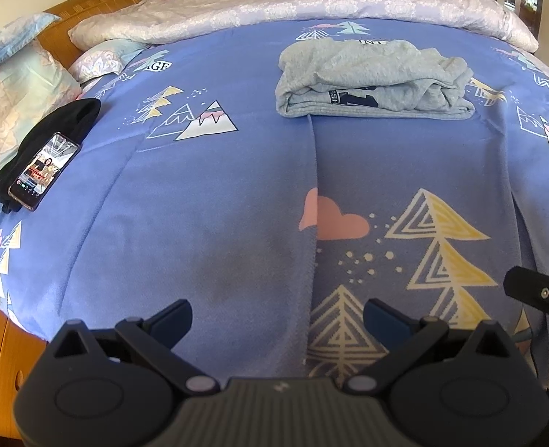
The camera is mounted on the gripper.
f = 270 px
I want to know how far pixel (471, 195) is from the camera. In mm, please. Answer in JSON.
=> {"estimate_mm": 191}
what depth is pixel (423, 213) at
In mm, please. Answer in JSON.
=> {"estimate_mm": 189}
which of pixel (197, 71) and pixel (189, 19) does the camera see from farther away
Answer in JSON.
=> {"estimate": "pixel (189, 19)"}
